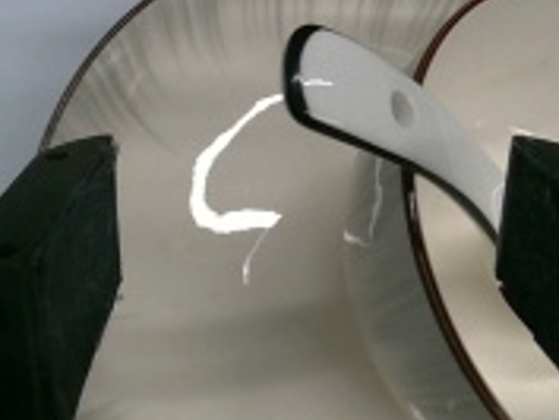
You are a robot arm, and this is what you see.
(1) Camera-to-spot at (206, 311) range?
Options: 12.7 inches | 6.6 inches
Solution: 6.6 inches
(2) How far is the spot at (288, 131) beyond the spot at (427, 191) as seen from the camera?
Options: 2.9 inches | 2.0 inches | 4.2 inches
Solution: 2.9 inches
(3) Find the distance between the spot at (241, 304) and the camera.
Options: 6.8 inches | 65.5 inches | 14.4 inches | 30.7 inches
Solution: 6.8 inches
(4) If I'm looking through this camera, how far away is the spot at (232, 206)?
Options: 7.1 inches | 14.3 inches
Solution: 7.1 inches
(5) Which of the spot at (399, 263) and the spot at (307, 367) is at the front, depth-wise?
Options: the spot at (399, 263) | the spot at (307, 367)
Solution: the spot at (399, 263)
(6) Calculate the distance from the spot at (399, 263) to the spot at (241, 304).
Options: 4.2 inches | 2.5 inches
Solution: 2.5 inches
